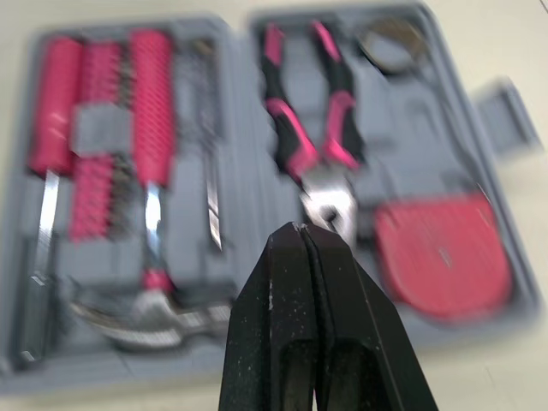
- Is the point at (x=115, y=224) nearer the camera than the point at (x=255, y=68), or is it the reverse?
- the point at (x=115, y=224)
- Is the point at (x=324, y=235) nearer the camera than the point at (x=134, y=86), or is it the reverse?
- the point at (x=324, y=235)
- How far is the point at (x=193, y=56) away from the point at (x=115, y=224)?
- 11.3 cm
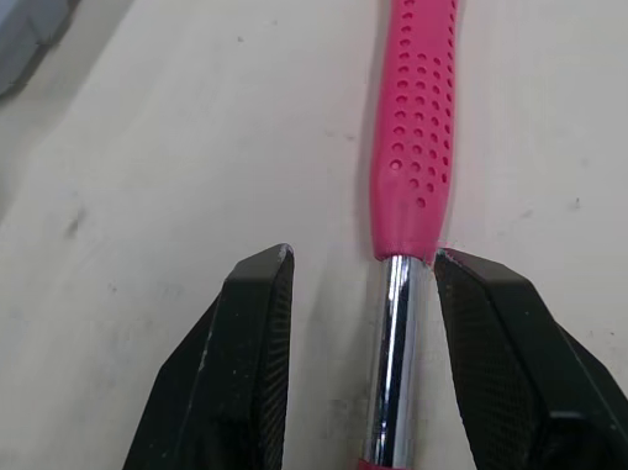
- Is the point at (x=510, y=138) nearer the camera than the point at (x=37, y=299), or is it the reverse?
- the point at (x=37, y=299)
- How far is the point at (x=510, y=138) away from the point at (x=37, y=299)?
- 13.2 cm
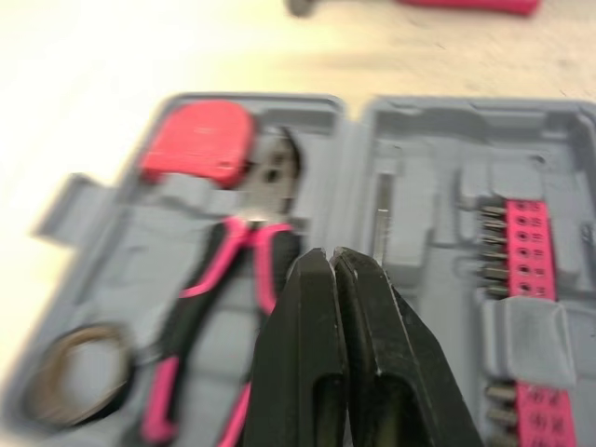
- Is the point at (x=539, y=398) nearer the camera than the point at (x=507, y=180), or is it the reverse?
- the point at (x=539, y=398)
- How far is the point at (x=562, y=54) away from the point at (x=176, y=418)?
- 29.2 cm
